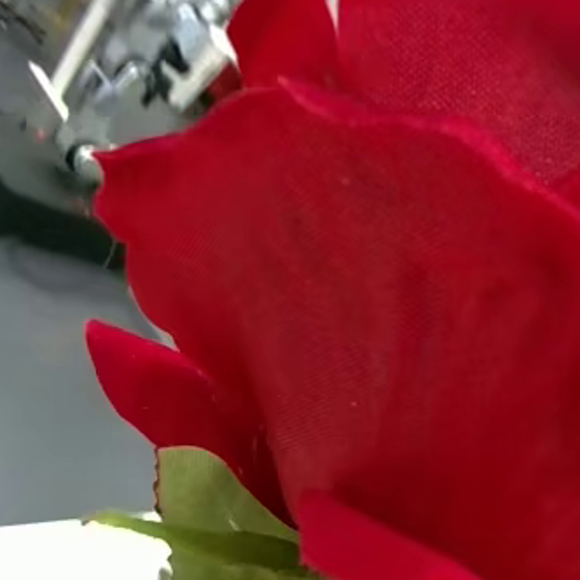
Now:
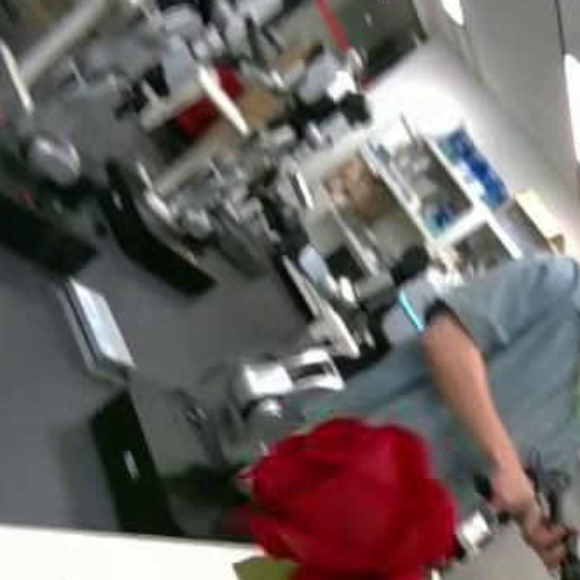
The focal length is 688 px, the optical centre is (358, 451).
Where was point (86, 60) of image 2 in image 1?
[104, 56]
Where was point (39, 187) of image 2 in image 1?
[89, 193]
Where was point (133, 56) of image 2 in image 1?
[148, 39]
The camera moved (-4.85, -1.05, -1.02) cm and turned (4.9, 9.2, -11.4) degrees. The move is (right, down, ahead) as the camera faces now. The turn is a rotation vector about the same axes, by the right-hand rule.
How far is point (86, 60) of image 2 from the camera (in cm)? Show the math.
In image 1: (104, 56)
Lens distortion: too large to triangulate
Depth ≈ 233.8 cm
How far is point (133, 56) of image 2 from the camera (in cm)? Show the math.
In image 1: (148, 39)
Lens distortion: too large to triangulate
Depth ≈ 231.2 cm
